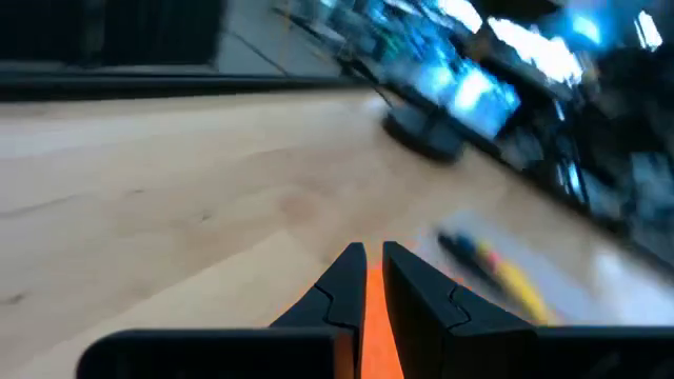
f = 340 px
farther from camera (point [444, 266] vs point [206, 120]) = point [206, 120]
point [240, 101] depth (cm) = 42.8
camera proximity point [21, 27] vs point [394, 20] = point [21, 27]
point [368, 220] observed depth (cm) = 34.3
point [323, 47] depth (from camera) (cm) = 400.2
distance point [21, 27] to point [394, 20] (cm) = 329.8
